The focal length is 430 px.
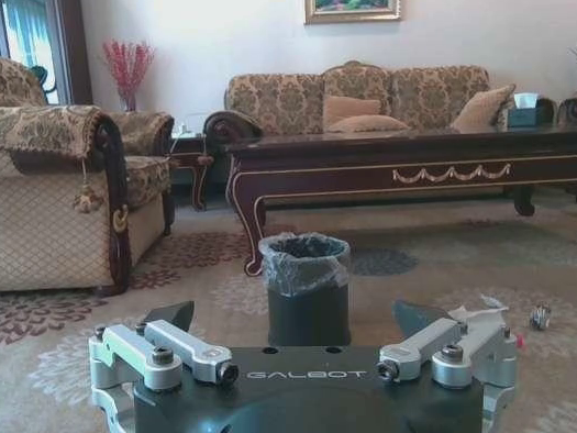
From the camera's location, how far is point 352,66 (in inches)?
137.70

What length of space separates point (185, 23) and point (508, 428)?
11.761ft

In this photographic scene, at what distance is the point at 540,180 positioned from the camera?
1703mm

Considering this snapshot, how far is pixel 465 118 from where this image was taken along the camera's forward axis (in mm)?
3205

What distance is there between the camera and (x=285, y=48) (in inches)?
142.10

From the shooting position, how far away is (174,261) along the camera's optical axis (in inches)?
76.88

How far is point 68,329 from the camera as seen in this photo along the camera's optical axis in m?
1.315

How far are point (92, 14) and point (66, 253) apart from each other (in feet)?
9.176

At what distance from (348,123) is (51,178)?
198.6cm

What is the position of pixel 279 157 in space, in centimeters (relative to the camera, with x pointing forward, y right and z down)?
(162.5, -3.4, -22.1)

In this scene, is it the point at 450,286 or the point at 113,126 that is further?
the point at 450,286

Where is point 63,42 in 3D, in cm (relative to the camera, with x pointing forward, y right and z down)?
(311.2, -167.7, -129.8)

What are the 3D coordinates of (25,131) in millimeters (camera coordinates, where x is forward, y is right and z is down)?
(1260, -792, -257)

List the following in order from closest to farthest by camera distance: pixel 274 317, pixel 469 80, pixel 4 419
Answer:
pixel 4 419
pixel 274 317
pixel 469 80

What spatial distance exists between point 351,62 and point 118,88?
1928mm

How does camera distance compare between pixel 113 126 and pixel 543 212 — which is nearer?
pixel 113 126

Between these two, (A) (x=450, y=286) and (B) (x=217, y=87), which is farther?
(B) (x=217, y=87)

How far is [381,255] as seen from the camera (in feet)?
6.302

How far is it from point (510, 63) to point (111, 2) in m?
3.392

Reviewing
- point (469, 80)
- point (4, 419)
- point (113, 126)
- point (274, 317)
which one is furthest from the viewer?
point (469, 80)

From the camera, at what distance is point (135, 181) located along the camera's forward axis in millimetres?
1690

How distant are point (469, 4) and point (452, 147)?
262.7 cm

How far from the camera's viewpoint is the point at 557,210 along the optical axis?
8.607ft
